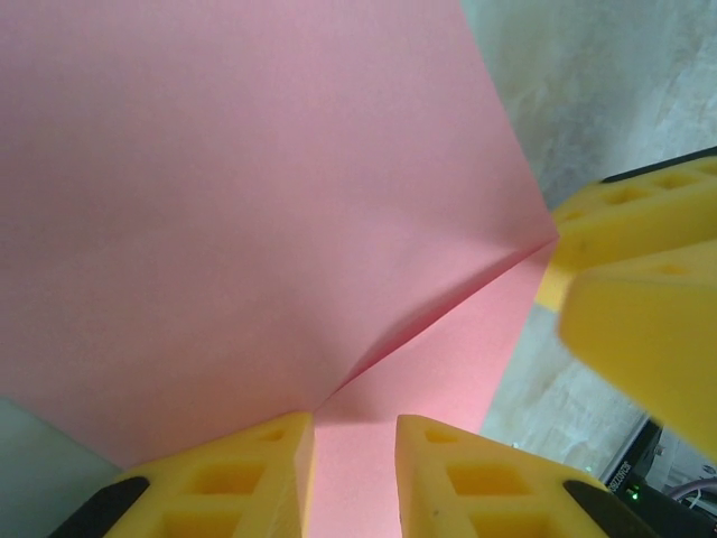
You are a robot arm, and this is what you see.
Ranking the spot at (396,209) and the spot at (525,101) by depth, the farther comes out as the spot at (525,101).
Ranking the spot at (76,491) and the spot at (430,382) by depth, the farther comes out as the spot at (430,382).
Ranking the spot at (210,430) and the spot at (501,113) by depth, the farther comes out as the spot at (501,113).
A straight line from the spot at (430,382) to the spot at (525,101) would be 8.0 centimeters long.
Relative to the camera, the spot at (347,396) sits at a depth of 10.1 centimeters.
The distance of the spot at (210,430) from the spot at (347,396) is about 3.3 centimeters.
